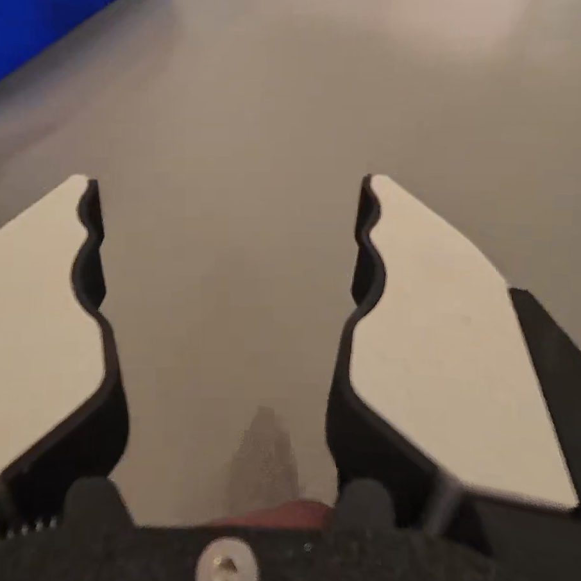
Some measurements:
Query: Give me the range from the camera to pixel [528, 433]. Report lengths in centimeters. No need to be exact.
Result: Somewhere near 7 centimeters.
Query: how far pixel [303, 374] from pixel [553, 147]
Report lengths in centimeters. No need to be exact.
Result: Just about 19 centimeters.
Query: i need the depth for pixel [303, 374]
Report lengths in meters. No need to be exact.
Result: Roughly 0.22 meters from the viewpoint.
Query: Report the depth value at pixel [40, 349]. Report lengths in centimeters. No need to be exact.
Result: Its depth is about 8 centimeters.
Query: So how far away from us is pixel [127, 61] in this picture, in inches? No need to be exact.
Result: It's roughly 14 inches from the lens.
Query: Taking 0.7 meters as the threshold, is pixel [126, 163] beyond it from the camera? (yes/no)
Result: No
